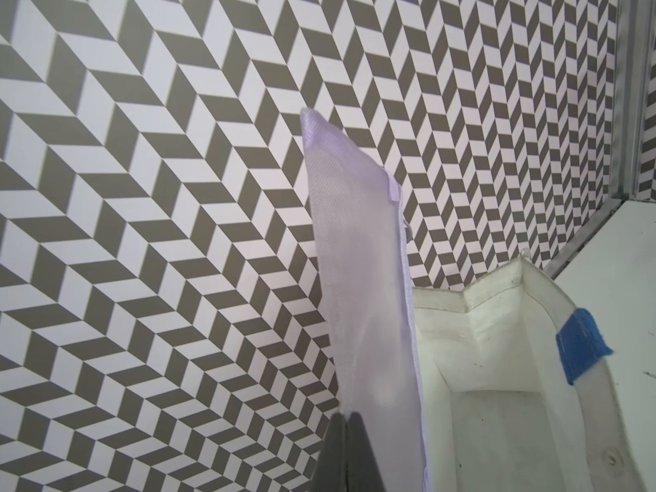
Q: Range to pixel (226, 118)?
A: 24.0 centimeters
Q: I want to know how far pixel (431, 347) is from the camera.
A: 31.0 centimeters
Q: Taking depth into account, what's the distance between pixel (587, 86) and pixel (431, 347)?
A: 46.3 centimeters
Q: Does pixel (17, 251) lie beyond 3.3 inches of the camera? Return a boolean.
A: true
